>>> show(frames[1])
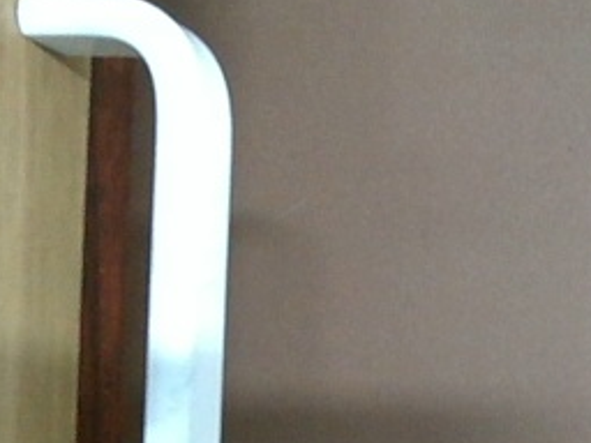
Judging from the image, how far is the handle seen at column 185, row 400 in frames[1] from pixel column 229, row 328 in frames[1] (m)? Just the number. 0.172
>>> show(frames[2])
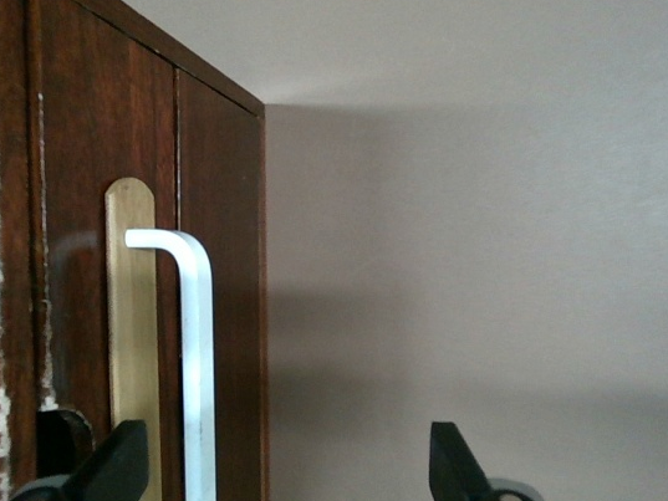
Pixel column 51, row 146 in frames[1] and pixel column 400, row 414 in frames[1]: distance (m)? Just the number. 0.159
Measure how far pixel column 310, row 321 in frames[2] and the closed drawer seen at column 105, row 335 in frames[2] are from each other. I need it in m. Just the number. 0.174
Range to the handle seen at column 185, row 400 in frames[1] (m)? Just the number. 0.136
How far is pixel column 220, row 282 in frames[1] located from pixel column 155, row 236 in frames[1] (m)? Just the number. 0.012
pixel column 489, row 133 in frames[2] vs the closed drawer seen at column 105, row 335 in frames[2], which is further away pixel column 489, row 133 in frames[2]
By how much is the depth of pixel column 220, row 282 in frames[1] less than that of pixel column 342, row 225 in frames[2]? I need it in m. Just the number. 0.187
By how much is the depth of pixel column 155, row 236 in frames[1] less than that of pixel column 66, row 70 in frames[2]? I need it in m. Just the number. 0.021
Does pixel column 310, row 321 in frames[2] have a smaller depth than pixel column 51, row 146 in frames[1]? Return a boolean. false
